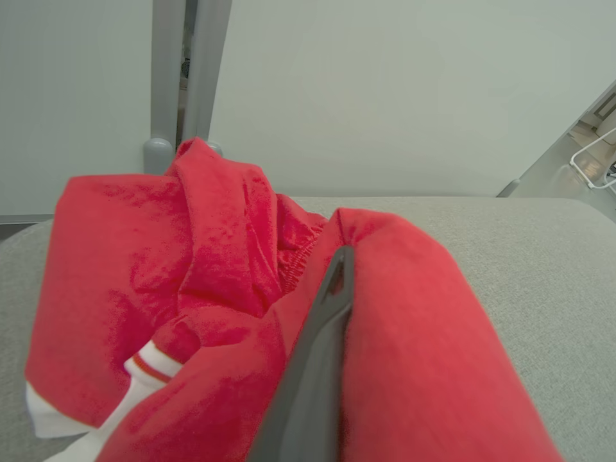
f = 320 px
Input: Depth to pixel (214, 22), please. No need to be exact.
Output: 39 centimetres.
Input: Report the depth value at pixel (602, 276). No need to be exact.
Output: 44 centimetres.
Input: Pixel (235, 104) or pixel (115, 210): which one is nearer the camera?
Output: Pixel (115, 210).
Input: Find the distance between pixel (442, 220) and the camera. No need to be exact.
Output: 39 centimetres.
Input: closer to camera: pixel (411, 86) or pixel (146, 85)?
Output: Pixel (146, 85).
